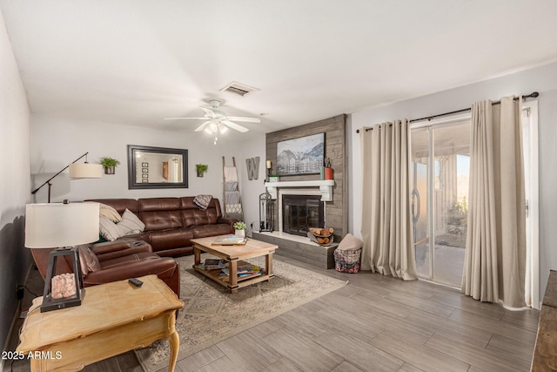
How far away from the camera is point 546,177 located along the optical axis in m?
2.70

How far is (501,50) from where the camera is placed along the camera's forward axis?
7.97ft

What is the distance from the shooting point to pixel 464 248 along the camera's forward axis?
345 cm

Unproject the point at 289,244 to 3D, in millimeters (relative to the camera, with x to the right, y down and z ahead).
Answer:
(194, 1041, 4809)

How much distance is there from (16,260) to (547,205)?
525 centimetres

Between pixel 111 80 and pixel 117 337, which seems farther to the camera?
pixel 111 80

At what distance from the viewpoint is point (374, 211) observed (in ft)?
13.2

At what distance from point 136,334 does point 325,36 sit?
2451 mm

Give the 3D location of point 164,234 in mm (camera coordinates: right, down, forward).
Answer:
(-2001, 852, 4707)

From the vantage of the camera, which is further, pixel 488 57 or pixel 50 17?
pixel 488 57

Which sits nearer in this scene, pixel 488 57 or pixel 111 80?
pixel 488 57

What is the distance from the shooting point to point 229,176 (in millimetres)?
6715

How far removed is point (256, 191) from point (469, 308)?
457cm

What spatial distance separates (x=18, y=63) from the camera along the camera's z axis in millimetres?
2555

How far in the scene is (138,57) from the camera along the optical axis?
8.17ft

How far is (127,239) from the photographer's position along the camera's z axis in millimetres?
4211

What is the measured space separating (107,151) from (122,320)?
4.54 m

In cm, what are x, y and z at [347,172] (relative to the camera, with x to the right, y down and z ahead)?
(116, -22, 453)

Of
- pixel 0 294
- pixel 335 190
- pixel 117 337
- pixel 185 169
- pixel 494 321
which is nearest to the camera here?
pixel 117 337

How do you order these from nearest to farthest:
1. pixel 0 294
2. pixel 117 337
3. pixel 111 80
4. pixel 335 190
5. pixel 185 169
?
1. pixel 117 337
2. pixel 0 294
3. pixel 111 80
4. pixel 335 190
5. pixel 185 169

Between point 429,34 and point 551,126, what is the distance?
1.70 m

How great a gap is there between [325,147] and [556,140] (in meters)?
2.88

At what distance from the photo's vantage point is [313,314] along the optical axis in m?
2.71
